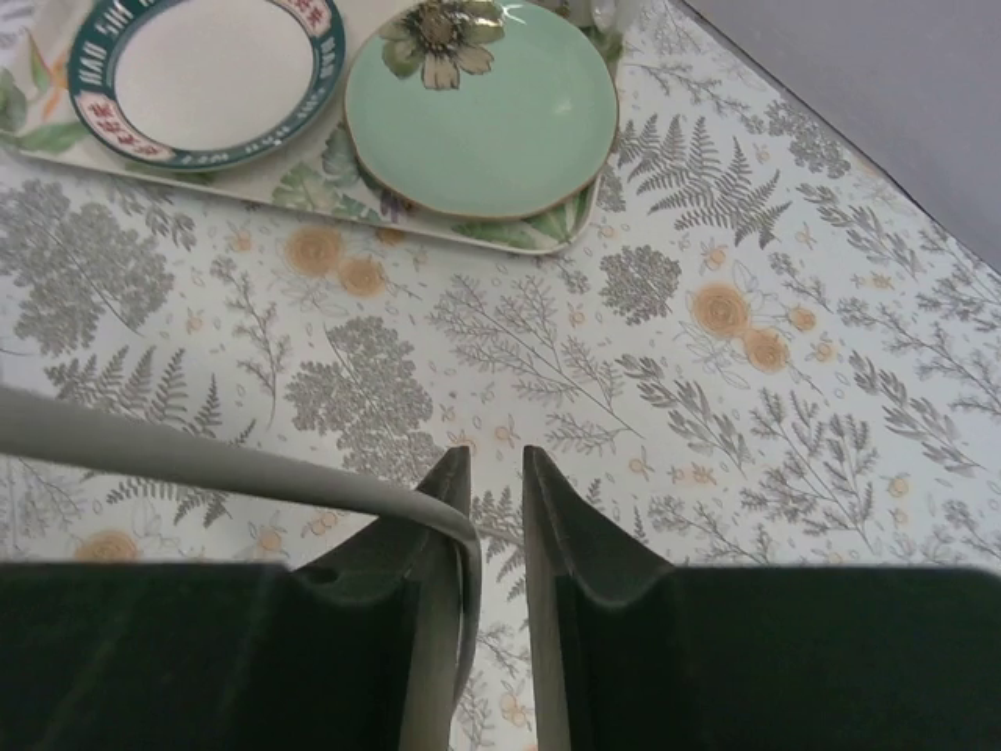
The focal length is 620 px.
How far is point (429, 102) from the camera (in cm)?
45.4
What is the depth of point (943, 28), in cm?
40.0
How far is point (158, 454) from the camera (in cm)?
6.7
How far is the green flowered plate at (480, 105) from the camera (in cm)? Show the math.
True size ≈ 19.5 cm
Edges: (346, 110), (617, 110)
Size in the image = 617 − 346 = 271 px
Depth = focal length × true size ÷ size in the image = 620 × 19.5 ÷ 271 = 44.6 cm
